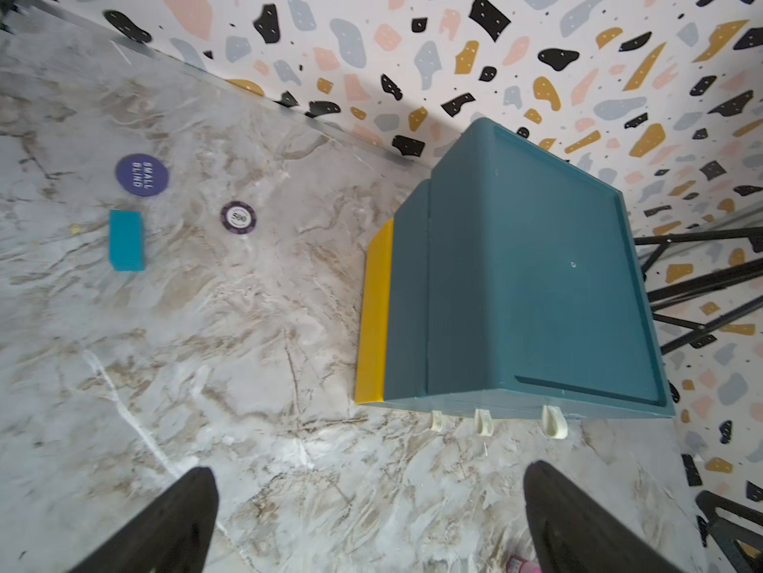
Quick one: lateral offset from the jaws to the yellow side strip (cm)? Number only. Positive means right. 0.8
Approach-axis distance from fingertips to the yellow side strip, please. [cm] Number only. 26.6
